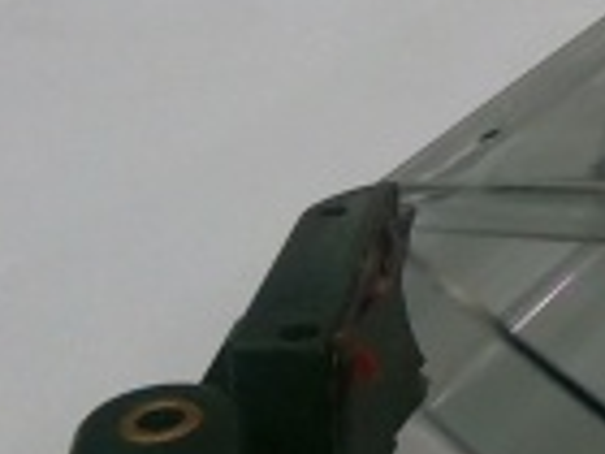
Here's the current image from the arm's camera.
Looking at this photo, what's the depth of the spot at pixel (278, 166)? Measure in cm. Approximately 21.3 cm.
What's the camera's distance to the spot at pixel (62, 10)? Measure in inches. Approximately 9.8 in.
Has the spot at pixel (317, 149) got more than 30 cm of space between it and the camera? Nope.
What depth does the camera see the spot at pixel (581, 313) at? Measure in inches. Approximately 7.2 in.
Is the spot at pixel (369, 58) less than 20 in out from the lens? Yep.
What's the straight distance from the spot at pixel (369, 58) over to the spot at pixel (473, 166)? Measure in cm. Approximately 4.3 cm.
